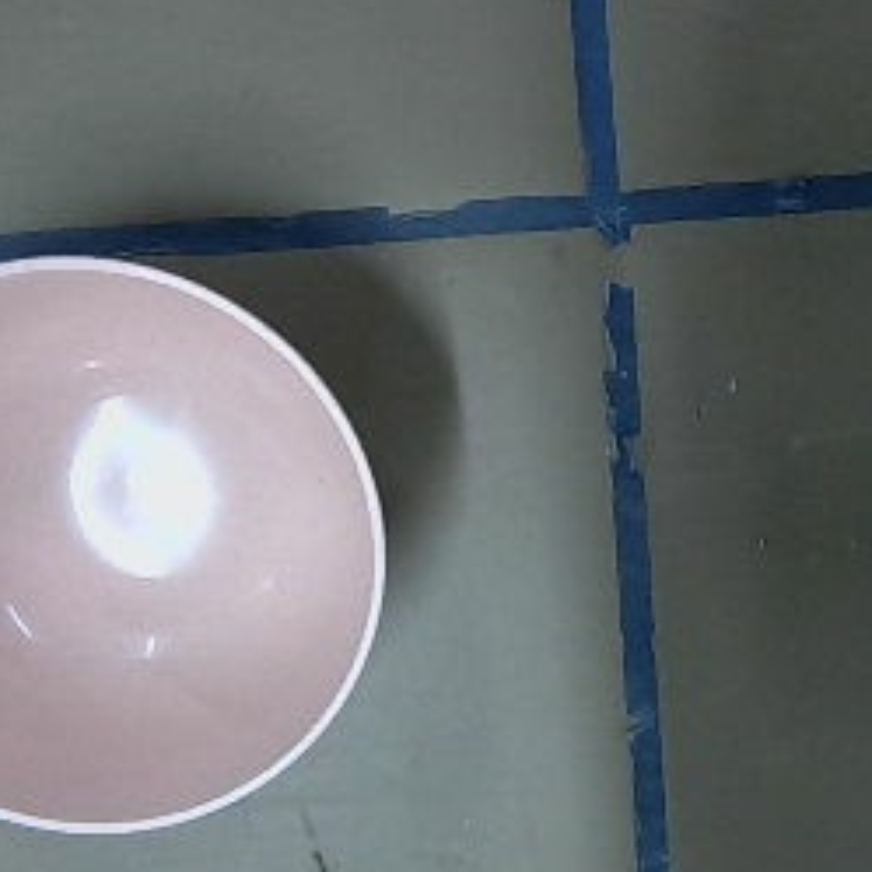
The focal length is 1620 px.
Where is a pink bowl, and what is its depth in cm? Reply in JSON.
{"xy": [82, 509], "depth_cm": 46.3}
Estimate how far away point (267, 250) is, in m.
0.460
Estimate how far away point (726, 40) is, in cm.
45.5
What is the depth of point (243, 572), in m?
0.464
